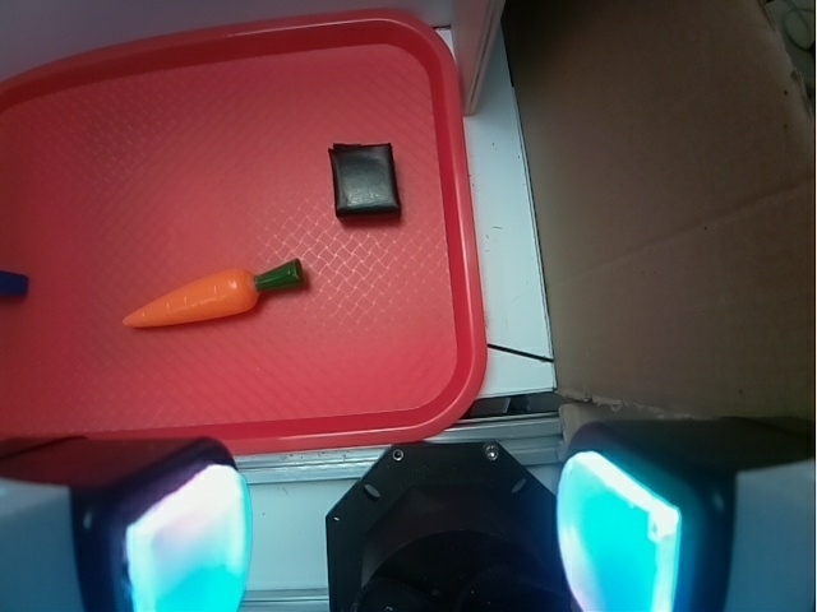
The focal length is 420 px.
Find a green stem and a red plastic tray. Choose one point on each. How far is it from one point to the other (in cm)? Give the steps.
Green stem: pixel (280, 276), depth ~ 27.6 cm
Red plastic tray: pixel (467, 255), depth ~ 27.6 cm
Offset in the image plane ~ 12.4 cm
Depth offset = 27.6 - 27.6 = 0.0 cm
Straight-line distance = sqrt(offset in the image plane**2 + depth offset**2) = sqrt(12.4**2 + 0.0**2) = 12.4 cm
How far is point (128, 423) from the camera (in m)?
0.285
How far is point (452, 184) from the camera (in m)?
0.280
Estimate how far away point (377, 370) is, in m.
0.284
